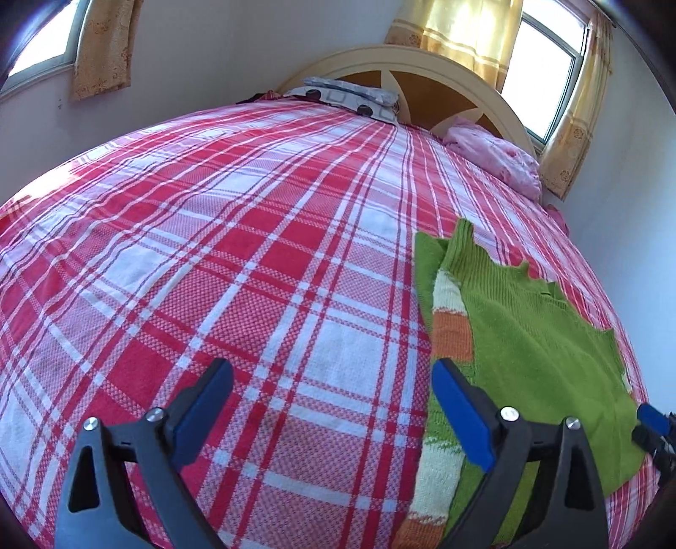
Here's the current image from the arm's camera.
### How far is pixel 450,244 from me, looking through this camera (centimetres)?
~21.0 centimetres

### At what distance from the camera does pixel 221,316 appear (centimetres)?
~14.4 centimetres

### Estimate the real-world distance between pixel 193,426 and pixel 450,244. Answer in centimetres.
~22.5 centimetres

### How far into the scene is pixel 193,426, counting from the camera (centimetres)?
~6.8 centimetres

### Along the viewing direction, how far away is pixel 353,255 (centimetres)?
~21.6 centimetres

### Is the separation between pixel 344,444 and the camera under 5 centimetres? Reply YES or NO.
NO

